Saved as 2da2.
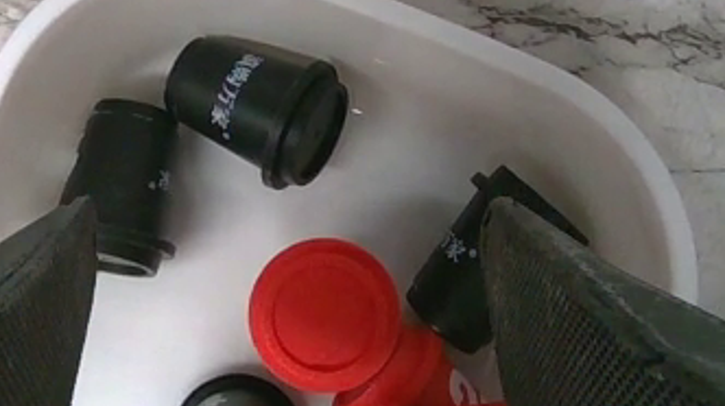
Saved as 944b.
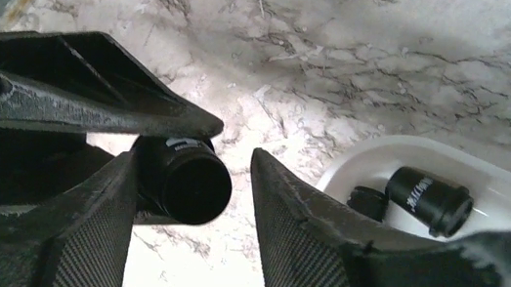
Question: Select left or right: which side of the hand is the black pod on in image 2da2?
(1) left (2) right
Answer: (1) left

